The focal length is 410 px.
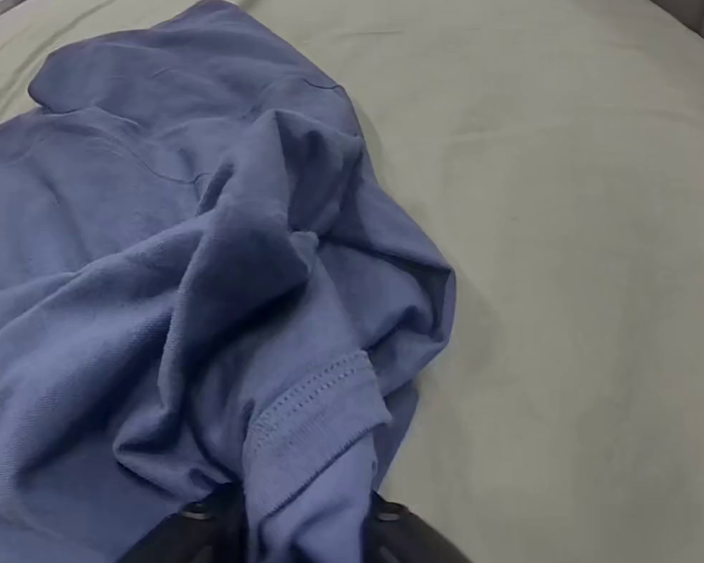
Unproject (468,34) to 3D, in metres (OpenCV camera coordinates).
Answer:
(0.098, -0.196, 0.285)

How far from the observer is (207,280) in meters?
0.155

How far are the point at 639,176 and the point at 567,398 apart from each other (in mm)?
155

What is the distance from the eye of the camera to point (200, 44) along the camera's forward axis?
33.0cm

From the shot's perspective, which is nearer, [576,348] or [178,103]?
[576,348]

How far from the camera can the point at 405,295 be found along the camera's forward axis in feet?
0.637

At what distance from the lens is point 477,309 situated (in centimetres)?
15.0

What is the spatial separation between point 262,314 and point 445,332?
0.077 meters

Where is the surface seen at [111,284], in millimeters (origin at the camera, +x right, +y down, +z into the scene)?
(-113, -1, 171)

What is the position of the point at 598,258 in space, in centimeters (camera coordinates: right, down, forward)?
(11.1, -1.2, 16.4)

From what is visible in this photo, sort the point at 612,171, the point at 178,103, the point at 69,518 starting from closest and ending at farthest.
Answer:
the point at 69,518, the point at 612,171, the point at 178,103

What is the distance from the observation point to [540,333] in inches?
5.63

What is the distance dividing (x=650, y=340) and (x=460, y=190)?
0.347 ft

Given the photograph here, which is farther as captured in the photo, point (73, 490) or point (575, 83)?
point (575, 83)

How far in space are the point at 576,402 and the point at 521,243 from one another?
6.9cm

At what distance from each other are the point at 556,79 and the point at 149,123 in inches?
11.93

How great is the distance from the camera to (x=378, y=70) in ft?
0.797

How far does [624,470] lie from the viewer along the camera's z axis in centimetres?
11.4

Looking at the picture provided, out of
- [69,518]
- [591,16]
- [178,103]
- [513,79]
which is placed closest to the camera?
[69,518]

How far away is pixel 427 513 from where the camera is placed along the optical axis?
0.109 m

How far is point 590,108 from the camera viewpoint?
0.235 m

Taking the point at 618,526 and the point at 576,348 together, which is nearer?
the point at 618,526

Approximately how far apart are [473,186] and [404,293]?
0.197 ft
